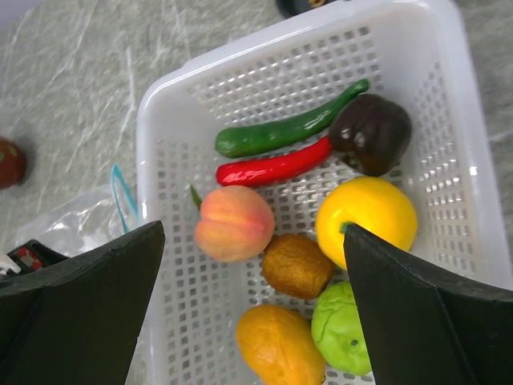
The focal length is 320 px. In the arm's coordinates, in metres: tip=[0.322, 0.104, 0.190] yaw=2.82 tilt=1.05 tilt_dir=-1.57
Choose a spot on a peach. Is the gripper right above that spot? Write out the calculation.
Peach: at (236, 224)
Spot straight below the gripper: (324, 226)
Error right in the picture ≈ -0.075 m
Error up in the picture ≈ 0.001 m
Picture right, in the arm's axes = (cos(yaw), sin(yaw)) = (cos(2.82), sin(2.82)) = (-0.949, 0.316)
Picture up, in the arm's axes = (-sin(yaw), cos(yaw)) = (-0.316, -0.949)
Move = error right * picture right + error up * picture up = -0.075 * (-0.949, 0.316) + 0.001 * (-0.316, -0.949) = (0.071, -0.025) m
Goal = tip + move = (0.322, 0.104) + (0.071, -0.025) = (0.393, 0.079) m
Distance to move = sqrt(0.071^2 + (-0.025)^2) = 0.075 m
Lined up (within 0.02 m)? 0.075 >= 0.02, so no
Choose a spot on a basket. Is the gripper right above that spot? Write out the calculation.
Basket: at (275, 74)
Spot straight below the gripper: (324, 226)
Error right in the picture ≈ -0.038 m
Error up in the picture ≈ 0.129 m
Picture right, in the arm's axes = (cos(yaw), sin(yaw)) = (cos(2.82), sin(2.82)) = (-0.949, 0.316)
Picture up, in the arm's axes = (-sin(yaw), cos(yaw)) = (-0.316, -0.949)
Move = error right * picture right + error up * picture up = -0.038 * (-0.949, 0.316) + 0.129 * (-0.316, -0.949) = (-0.005, -0.134) m
Goal = tip + move = (0.322, 0.104) + (-0.005, -0.134) = (0.317, -0.030) m
Distance to move = sqrt((-0.005)^2 + (-0.134)^2) = 0.134 m
Lined up (within 0.02 m)? 0.134 >= 0.02, so no
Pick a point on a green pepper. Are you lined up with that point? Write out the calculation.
Green pepper: at (236, 142)
Spot straight below the gripper: (324, 226)
Error right in the picture ≈ -0.098 m
Error up in the picture ≈ 0.083 m
Picture right, in the arm's axes = (cos(yaw), sin(yaw)) = (cos(2.82), sin(2.82)) = (-0.949, 0.316)
Picture up, in the arm's axes = (-sin(yaw), cos(yaw)) = (-0.316, -0.949)
Move = error right * picture right + error up * picture up = -0.098 * (-0.949, 0.316) + 0.083 * (-0.316, -0.949) = (0.067, -0.110) m
Goal = tip + move = (0.322, 0.104) + (0.067, -0.110) = (0.389, -0.006) m
Distance to move = sqrt(0.067^2 + (-0.110)^2) = 0.129 m
Lined up (within 0.02 m)? 0.129 >= 0.02, so no
